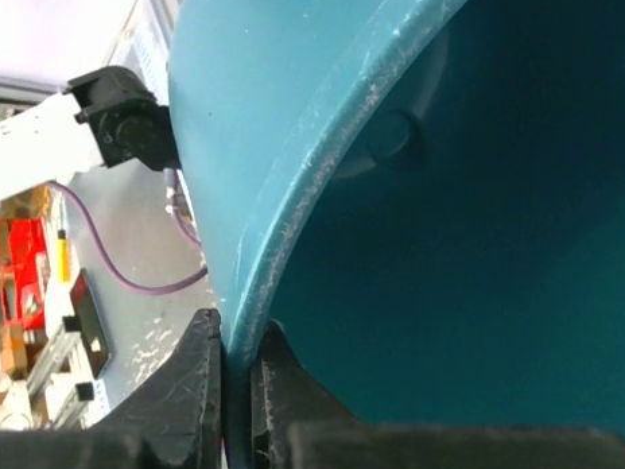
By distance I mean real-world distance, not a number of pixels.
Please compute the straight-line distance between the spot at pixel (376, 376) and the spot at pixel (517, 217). 3.6 inches
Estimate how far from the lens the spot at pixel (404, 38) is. 3.3 inches
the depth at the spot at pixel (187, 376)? 3.8 inches
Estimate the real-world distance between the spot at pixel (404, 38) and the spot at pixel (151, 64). 28.0 inches
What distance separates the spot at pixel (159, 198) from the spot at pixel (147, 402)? 25.7 inches
